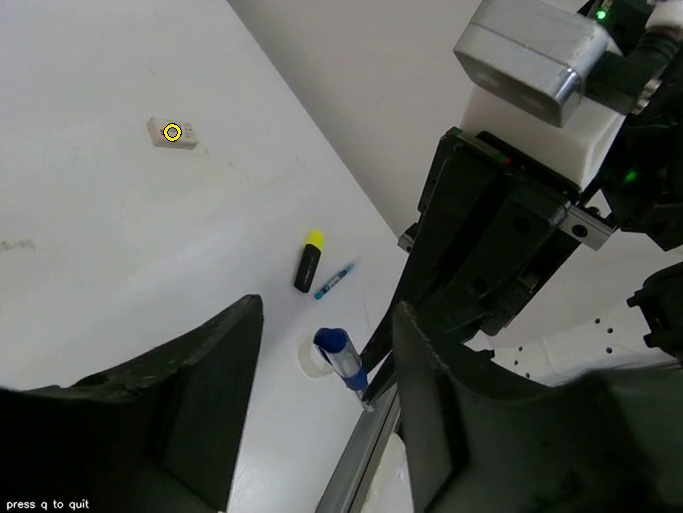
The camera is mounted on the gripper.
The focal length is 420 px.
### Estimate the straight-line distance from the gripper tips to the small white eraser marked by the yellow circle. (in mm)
About 444 millimeters.

